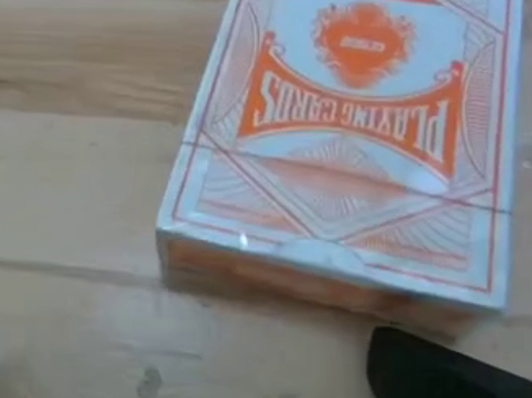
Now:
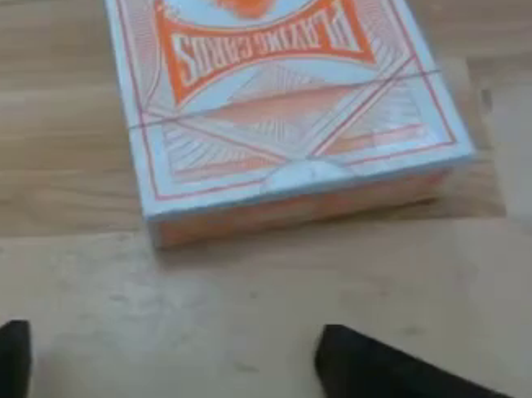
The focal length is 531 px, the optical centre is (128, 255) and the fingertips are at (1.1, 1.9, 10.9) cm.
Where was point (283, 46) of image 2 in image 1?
[366, 125]
